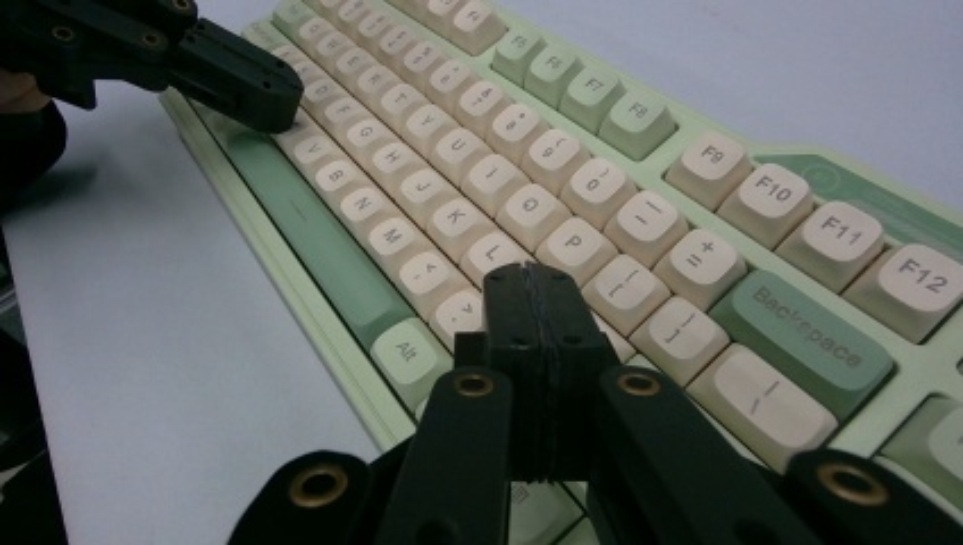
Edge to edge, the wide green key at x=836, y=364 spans 0.7 inches.
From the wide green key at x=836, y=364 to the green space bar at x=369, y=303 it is 4.7 inches.
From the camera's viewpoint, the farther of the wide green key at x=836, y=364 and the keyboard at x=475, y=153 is the keyboard.
